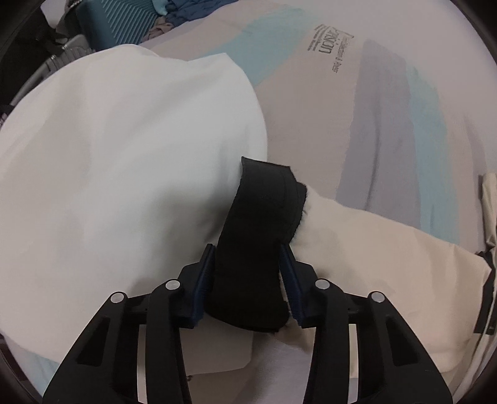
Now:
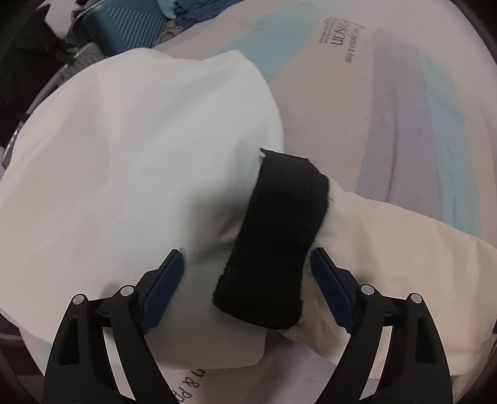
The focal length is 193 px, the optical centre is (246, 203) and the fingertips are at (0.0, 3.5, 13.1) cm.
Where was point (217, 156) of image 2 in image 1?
[200, 161]
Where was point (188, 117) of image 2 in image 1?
[172, 119]
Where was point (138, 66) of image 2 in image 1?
[124, 63]
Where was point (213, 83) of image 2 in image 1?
[200, 86]
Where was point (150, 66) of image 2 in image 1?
[137, 64]
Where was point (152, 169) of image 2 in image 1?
[134, 171]
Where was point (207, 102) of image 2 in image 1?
[192, 105]
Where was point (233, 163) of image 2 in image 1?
[217, 166]
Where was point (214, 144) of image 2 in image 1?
[198, 148]
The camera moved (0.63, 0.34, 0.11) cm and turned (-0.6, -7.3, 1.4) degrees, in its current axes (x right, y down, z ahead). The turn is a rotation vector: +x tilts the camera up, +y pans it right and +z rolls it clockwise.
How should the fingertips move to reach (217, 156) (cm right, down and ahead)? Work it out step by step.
Same point in image 1: (200, 161)
Lens distortion: small
Corrected for the turn = (200, 161) rotated by (0.6, 7.3, -1.4) degrees = (224, 161)
Parallax in x = 224 - 217 = 7 px, too small to triangulate
Depth by eye: about 14.8 cm
Right of the camera = (x - centre x) * depth / focal length = (217 - 246) * 14.8 / 193 = -2.2 cm
Down from the camera = (y - centre y) * depth / focal length = (156 - 203) * 14.8 / 193 = -3.6 cm
From the fingertips = (right, down, depth) - fingertips = (-2.2, -3.6, 14.8) - (0.0, 3.5, 13.1) = (-2.2, -7.1, 1.7) cm
Between the fingers? no
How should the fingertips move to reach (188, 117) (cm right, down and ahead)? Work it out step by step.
Same point in image 1: (172, 119)
Lens distortion: too large to triangulate
Depth by eye: about 15.8 cm
Right of the camera: about -5.3 cm
Down from the camera: about -7.9 cm
From the fingertips = (right, down, depth) - fingertips = (-5.3, -7.9, 15.8) - (0.0, 3.5, 13.1) = (-5.3, -11.4, 2.7) cm
Between the fingers? no
